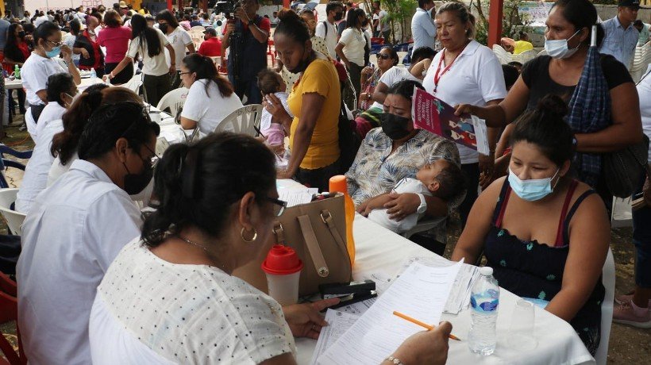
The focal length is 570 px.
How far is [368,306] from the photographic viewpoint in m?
1.72

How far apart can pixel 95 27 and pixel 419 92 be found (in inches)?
392

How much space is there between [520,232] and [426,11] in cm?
605

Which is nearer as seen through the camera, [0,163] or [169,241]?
[169,241]

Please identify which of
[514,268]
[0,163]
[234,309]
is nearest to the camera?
[234,309]

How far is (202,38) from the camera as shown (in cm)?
1527

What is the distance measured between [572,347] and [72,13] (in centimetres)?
2013

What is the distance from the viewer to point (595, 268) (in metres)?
1.89

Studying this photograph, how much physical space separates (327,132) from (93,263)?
1.81m

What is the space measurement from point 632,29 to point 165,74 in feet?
18.4

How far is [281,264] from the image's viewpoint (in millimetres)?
1619

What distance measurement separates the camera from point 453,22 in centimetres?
323

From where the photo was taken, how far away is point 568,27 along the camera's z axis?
8.31 ft

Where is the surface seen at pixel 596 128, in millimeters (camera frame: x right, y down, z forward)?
(1157, -229, 2451)

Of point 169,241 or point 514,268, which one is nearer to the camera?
point 169,241

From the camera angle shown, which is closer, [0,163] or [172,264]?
[172,264]

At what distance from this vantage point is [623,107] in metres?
2.40

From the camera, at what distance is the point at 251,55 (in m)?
6.30

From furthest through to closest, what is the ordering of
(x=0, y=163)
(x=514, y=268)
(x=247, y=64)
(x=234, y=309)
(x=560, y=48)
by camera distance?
(x=247, y=64)
(x=0, y=163)
(x=560, y=48)
(x=514, y=268)
(x=234, y=309)

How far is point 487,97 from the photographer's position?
10.3 feet

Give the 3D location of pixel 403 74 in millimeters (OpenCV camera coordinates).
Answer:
(726, -1006, 5332)

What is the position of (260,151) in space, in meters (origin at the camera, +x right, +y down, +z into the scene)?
(-0.14, -0.07, 1.25)

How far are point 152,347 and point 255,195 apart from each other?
1.19ft
